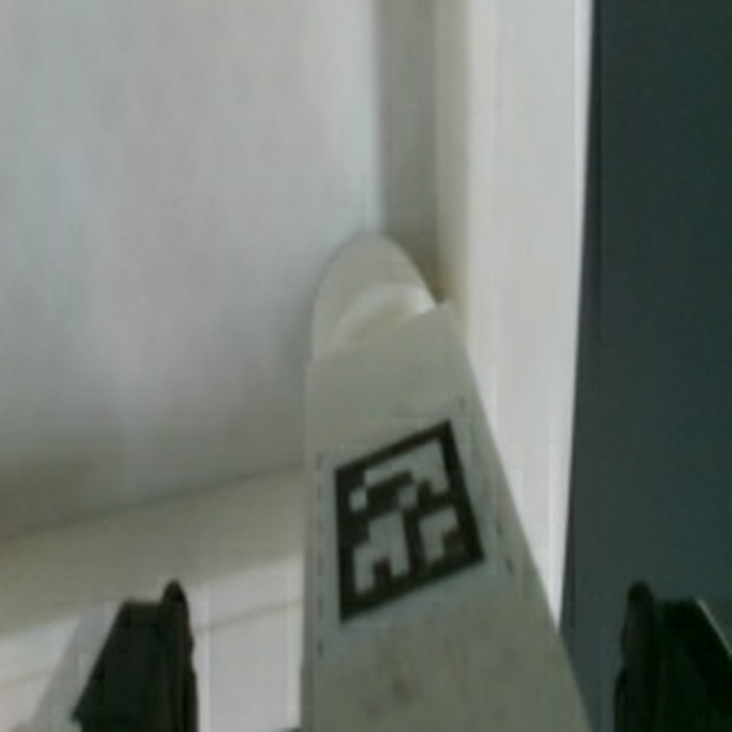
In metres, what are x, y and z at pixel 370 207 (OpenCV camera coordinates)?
(0.000, -0.023, 0.136)

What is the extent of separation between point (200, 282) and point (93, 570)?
4.8 centimetres

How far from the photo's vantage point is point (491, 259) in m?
0.12

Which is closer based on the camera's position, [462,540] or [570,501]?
[462,540]

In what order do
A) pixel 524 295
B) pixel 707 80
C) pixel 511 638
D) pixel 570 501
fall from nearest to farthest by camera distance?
pixel 511 638 < pixel 524 295 < pixel 707 80 < pixel 570 501

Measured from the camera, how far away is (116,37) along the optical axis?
119mm

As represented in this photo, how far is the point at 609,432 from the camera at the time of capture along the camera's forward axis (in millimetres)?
167

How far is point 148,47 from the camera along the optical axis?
12.0 centimetres

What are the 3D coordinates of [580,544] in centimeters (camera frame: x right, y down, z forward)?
(7.0, 3.5, 17.4)

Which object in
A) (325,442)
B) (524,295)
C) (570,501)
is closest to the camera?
(325,442)

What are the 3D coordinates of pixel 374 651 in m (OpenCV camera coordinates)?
(0.000, 0.021, 0.067)

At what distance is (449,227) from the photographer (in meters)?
0.13

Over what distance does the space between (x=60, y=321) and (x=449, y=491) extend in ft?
0.34

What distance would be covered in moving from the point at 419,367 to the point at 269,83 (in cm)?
6.0

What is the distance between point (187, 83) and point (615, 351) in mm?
131

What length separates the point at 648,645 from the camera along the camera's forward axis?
0.250 ft

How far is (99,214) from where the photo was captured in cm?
12.5

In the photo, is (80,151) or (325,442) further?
(80,151)

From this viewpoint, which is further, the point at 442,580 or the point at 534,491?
the point at 534,491

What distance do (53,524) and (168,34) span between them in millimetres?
80

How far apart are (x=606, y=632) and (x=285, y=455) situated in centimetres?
12.1

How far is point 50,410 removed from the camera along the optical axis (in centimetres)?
13.3

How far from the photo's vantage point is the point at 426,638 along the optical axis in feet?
0.22
